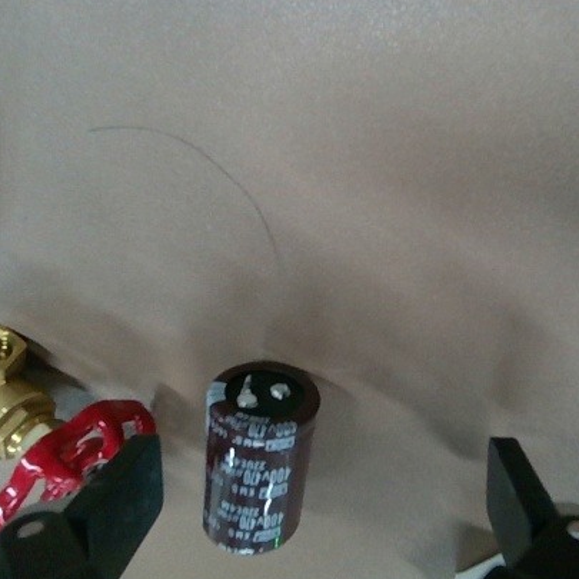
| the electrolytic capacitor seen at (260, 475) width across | 1.1 inches |
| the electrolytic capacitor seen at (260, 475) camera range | 5.6 inches |
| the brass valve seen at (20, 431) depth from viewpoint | 6.6 inches |
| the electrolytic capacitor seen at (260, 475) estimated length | 2.1 inches |
